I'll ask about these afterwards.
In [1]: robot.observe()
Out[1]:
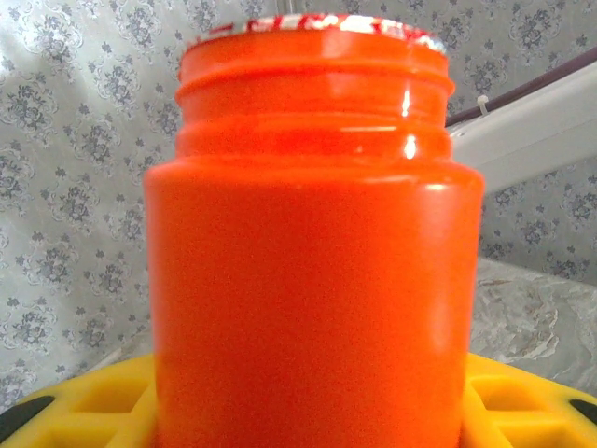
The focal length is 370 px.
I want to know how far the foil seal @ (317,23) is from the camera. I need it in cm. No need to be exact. 5 cm
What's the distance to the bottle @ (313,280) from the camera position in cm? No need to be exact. 5 cm
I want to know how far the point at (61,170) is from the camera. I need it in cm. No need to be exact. 47 cm
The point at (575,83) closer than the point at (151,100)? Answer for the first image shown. yes
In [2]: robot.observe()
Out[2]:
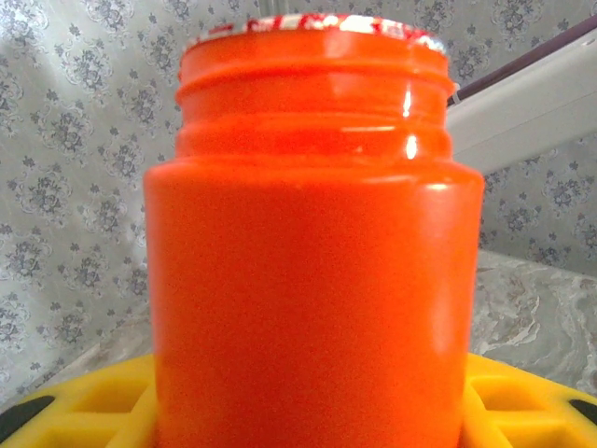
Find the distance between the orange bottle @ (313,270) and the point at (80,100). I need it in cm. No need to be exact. 56 cm
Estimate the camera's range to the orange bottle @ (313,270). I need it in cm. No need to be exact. 5 cm
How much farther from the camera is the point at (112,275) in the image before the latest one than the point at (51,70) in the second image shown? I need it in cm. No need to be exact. 11 cm
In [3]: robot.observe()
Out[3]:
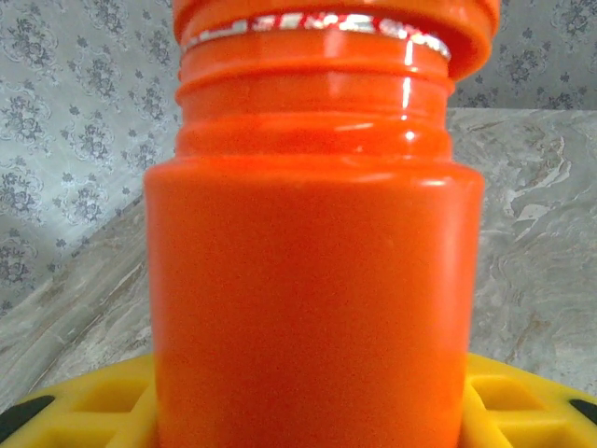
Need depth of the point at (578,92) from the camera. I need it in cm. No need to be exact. 54 cm
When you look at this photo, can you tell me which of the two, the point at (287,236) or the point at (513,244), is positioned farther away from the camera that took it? the point at (513,244)
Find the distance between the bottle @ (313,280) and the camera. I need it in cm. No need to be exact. 5 cm
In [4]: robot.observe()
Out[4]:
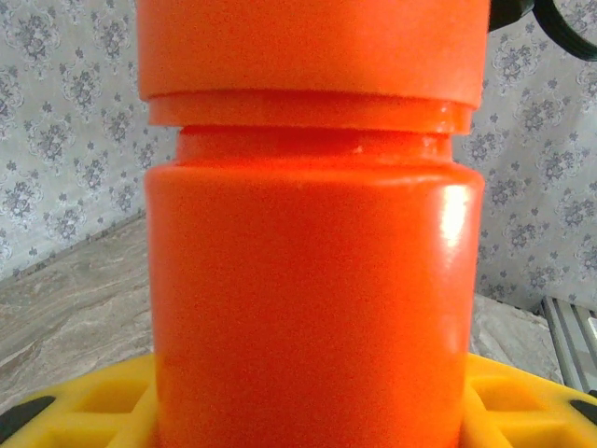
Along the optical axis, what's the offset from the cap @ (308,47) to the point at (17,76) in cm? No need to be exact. 39 cm
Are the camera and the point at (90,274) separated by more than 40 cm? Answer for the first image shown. yes
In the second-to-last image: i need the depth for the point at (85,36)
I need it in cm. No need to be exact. 47 cm
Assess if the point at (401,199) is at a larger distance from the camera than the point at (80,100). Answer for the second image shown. no
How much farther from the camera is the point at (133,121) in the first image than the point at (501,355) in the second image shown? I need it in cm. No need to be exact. 8 cm
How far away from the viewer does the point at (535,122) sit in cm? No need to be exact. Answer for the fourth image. 55 cm
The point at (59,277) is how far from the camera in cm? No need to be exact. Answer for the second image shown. 51 cm
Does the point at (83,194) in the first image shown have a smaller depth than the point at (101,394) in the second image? no
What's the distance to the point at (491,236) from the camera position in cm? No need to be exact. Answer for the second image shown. 69 cm
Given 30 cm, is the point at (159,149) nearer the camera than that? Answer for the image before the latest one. no
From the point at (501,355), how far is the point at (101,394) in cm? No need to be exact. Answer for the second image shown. 50 cm
